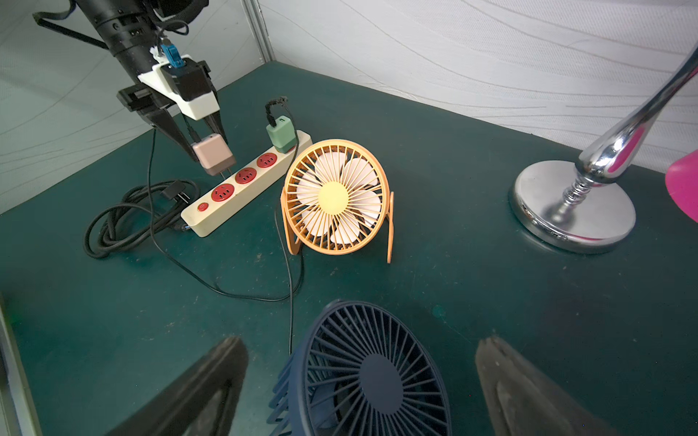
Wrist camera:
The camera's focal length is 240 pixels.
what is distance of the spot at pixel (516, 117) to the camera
0.475 m
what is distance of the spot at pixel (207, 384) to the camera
0.080 m
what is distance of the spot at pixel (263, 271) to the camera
0.350 m
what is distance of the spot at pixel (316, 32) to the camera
0.645 m
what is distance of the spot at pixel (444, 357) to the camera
0.269 m
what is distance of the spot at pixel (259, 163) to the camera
0.451 m
